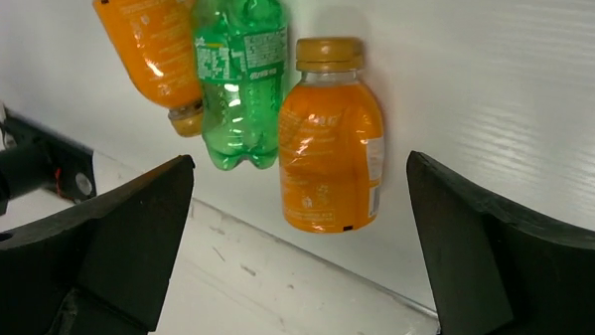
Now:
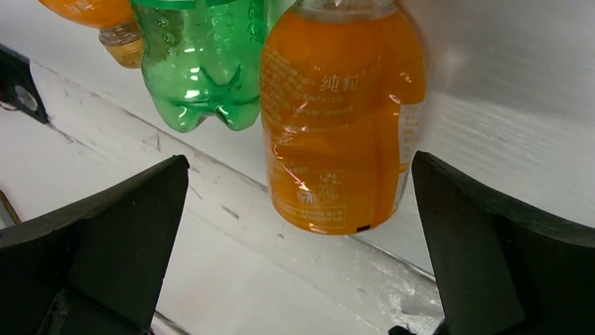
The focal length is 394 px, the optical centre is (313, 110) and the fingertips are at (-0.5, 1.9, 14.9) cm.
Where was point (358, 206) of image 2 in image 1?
[343, 209]
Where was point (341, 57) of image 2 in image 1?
[326, 106]
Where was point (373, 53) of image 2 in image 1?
[346, 103]
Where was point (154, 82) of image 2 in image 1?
[209, 138]
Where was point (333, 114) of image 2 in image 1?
[323, 142]
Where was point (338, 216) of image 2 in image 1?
[329, 216]
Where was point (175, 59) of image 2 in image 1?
[225, 120]
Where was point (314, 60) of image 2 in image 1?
[310, 109]
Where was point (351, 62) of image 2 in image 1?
[332, 108]
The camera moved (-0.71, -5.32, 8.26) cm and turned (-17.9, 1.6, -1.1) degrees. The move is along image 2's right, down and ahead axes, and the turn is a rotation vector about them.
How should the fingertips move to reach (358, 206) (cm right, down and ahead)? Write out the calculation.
In image 1: (343, 209)
Lens distortion: small
With the camera's turn undone = (343, 209) rotated by (17.9, -1.6, 1.1) degrees = (330, 84)
Disparity in y = 84 - 206 = -122 px
Pixels from centre = 84 - 110 = -26 px
Depth = (focal length · move down - pixels from centre · move ahead) / disparity = (394 · (-5.32) - (-26) · 8.26) / (-122) = (-2096.08 - (-214.76)) / (-122) = -1881.32 / (-122) = 15.4 cm
Right of the camera = (x - centre x) · depth / focal length = (358 - 313) · 15.4 / 394 = 1.8 cm
Down from the camera = (y - centre y) · depth / focal length = (206 - 110) · 15.4 / 394 = 3.8 cm
Offset = (right, down, depth) - fingertips = (1.8, 3.8, 15.4) - (-0.5, 1.9, 14.9) = (2.3, 1.9, 0.5) cm
Between the fingers? maybe
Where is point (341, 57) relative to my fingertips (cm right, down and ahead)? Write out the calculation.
In image 1: (326, 106)
Lens distortion: small
With the camera's turn undone = (326, 106) rotated by (17.9, -1.6, 1.1) degrees = (317, -21)
Disparity in y = -21 - 57 = -78 px
Pixels from centre = -21 - 110 = -131 px
Depth = (focal length · move down - pixels from centre · move ahead) / disparity = (394 · (-5.32) - (-131) · 8.26) / (-78) = (-2096.08 - (-1082.06)) / (-78) = -1014.02 / (-78) = 13.0 cm
Right of the camera = (x - centre x) · depth / focal length = (341 - 313) · 13.0 / 394 = 0.9 cm
Down from the camera = (y - centre y) · depth / focal length = (57 - 110) · 13.0 / 394 = -1.7 cm
Offset = (right, down, depth) - fingertips = (0.9, -1.7, 13.0) - (-0.5, 1.9, 14.9) = (1.4, -3.6, -1.9) cm
Between the fingers? no
